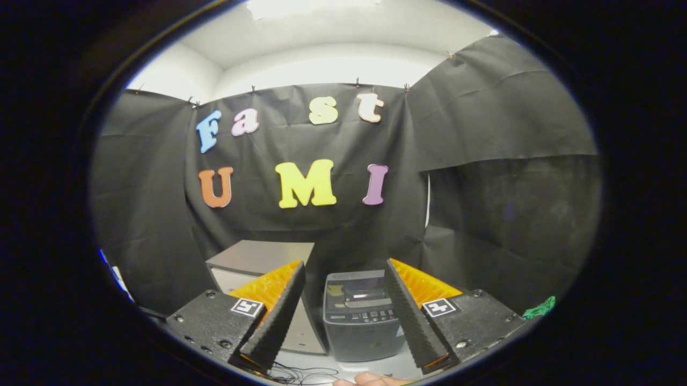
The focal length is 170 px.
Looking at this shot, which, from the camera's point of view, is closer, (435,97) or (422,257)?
(435,97)

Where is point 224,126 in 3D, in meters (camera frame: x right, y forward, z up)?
(-0.855, 0.858, 0.545)

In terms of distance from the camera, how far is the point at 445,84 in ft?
2.084

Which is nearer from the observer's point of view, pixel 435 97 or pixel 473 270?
pixel 473 270

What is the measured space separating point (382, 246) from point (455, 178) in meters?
0.690

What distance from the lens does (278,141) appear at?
931mm

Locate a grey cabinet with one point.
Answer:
[263,257]

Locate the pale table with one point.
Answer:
(375, 368)

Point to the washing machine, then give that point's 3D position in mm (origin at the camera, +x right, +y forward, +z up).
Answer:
(358, 316), at (37, 474, -499)

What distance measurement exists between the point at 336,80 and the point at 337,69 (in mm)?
128

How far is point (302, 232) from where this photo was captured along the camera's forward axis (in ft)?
3.382

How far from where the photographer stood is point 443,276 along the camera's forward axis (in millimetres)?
830

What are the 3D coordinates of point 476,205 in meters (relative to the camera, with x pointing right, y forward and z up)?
(0.653, 0.699, -0.054)

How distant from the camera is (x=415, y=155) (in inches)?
41.61

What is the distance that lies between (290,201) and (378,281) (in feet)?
2.277

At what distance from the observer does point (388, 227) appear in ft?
3.643

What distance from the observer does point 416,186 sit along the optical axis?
105.3 cm

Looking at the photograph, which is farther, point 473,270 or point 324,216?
point 324,216

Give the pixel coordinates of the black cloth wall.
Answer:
(510, 203)

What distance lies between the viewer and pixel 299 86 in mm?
919

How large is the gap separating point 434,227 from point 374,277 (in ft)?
1.829
